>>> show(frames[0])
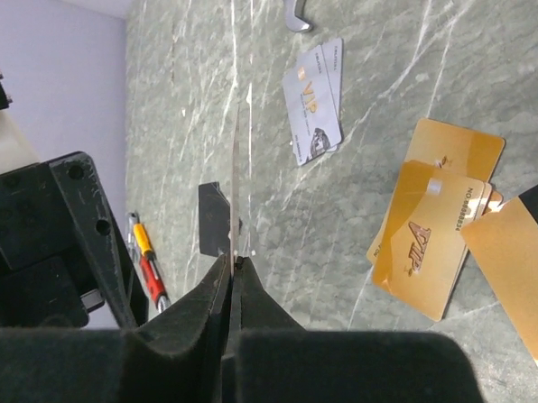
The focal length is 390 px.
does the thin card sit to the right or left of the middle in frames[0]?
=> right
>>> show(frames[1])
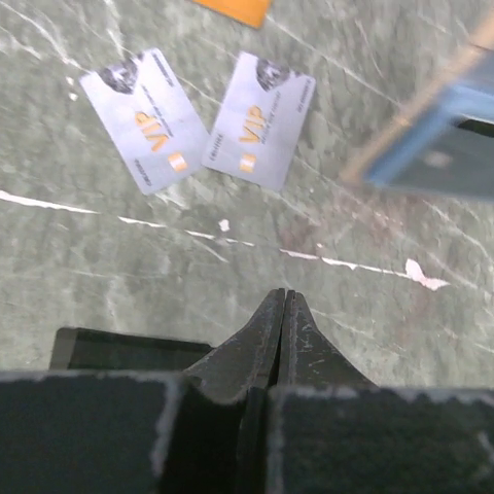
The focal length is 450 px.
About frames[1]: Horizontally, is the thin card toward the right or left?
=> left
